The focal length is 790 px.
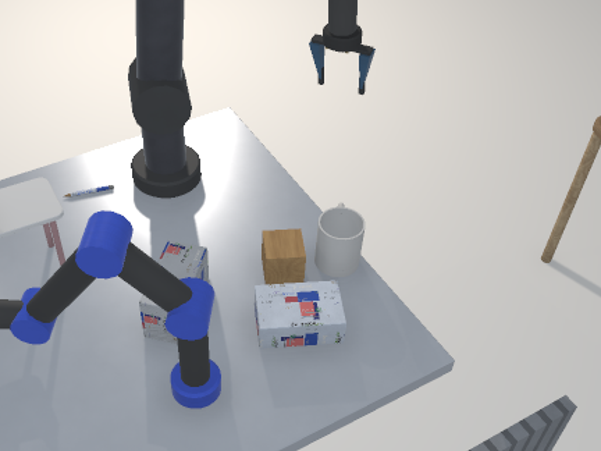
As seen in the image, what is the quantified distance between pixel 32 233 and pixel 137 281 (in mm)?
460

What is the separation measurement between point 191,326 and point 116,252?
140 mm

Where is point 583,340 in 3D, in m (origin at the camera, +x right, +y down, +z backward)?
(0.710, 0.289, -1.973)

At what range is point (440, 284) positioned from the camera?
6.830ft

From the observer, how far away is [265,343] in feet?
3.727

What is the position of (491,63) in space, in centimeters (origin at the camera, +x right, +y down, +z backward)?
(67.6, -57.0, -285.2)

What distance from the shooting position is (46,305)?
3.247 ft

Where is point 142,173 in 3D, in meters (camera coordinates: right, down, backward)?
(-0.271, -0.089, -1.355)

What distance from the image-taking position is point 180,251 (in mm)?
1167

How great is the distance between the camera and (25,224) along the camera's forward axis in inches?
43.79

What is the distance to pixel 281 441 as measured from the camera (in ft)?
3.400

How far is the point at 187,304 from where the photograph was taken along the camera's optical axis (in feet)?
3.074

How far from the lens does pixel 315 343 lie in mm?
1152

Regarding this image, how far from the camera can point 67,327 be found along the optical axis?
115.3cm
